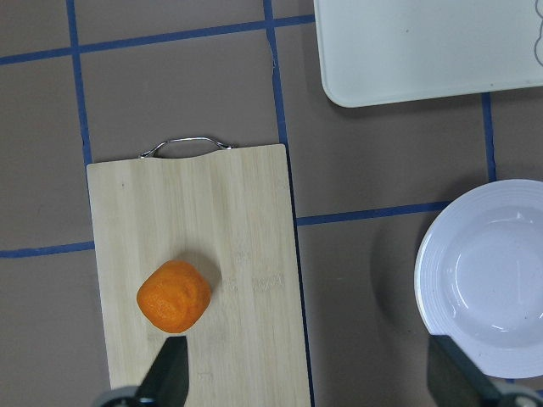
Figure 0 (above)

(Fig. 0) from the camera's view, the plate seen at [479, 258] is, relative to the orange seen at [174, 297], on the right.
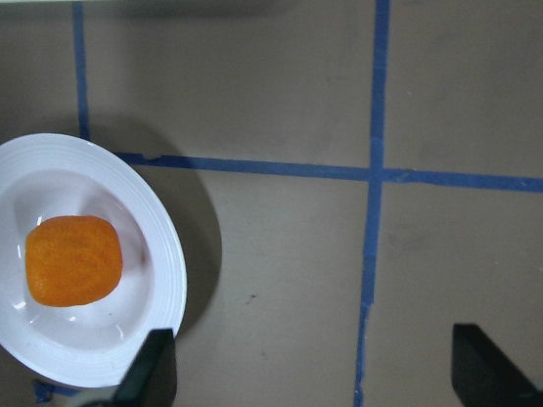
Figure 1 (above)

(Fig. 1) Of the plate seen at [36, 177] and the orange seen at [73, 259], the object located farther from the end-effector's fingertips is the plate.
